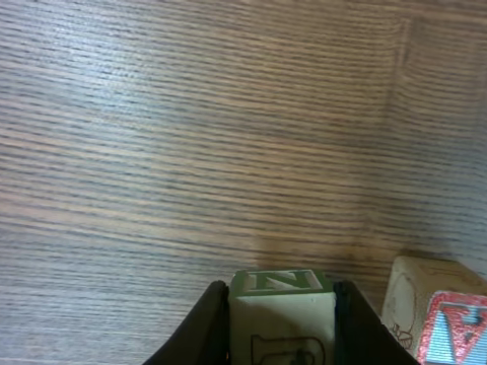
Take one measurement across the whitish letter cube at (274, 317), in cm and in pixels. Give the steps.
Real size ≈ 2.7 cm
Edges: (230, 317), (333, 317)
Size in the image = 333 - 230 = 103 px
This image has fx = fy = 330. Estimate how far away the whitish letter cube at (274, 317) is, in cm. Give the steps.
Depth = focal length × real size / size in the image = 330 × 2.7 / 103 = 8.7 cm
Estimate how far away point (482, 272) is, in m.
0.14
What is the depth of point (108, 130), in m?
0.12
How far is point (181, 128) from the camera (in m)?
0.12
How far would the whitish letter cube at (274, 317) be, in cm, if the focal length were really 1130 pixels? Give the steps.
Depth = focal length × real size / size in the image = 1130 × 2.7 / 103 = 29.6 cm
